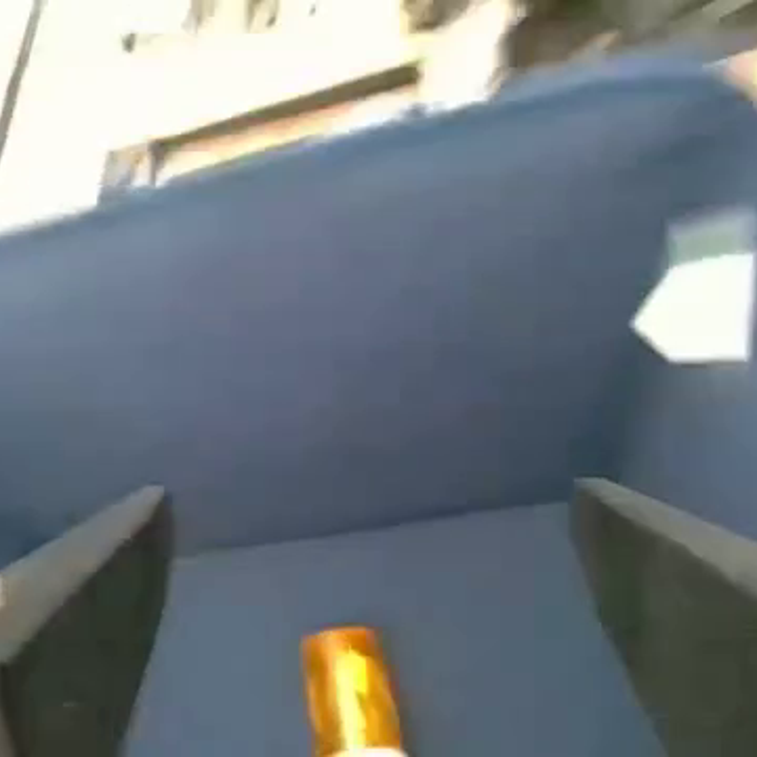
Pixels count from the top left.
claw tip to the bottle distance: 0.251 m
